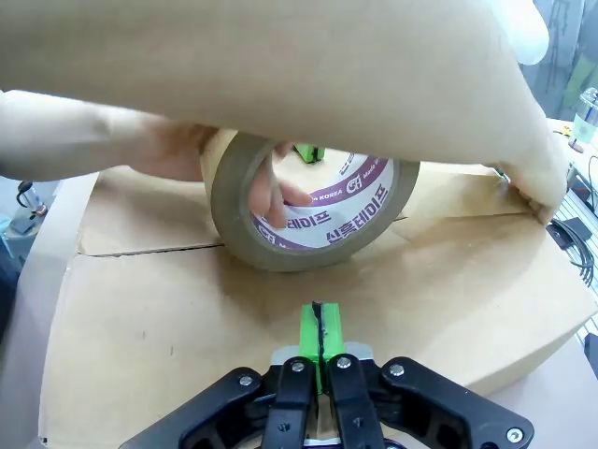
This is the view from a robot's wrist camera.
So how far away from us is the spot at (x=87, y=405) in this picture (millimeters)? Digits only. 124
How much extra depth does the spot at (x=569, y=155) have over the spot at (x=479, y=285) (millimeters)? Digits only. 514
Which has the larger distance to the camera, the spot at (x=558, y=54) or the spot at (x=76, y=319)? spot at (x=558, y=54)
